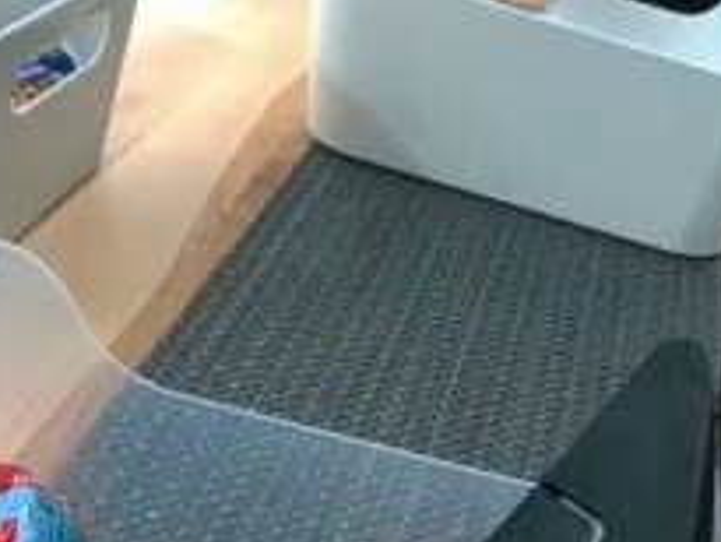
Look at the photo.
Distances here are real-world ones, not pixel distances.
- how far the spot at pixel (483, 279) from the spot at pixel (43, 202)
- 156 mm.
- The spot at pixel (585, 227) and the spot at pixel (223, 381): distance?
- 181 mm.
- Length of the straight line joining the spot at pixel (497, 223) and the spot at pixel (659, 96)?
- 89 mm.
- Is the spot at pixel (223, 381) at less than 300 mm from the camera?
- No.
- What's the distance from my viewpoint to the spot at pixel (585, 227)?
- 476 mm.
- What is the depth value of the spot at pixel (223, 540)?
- 305 mm.
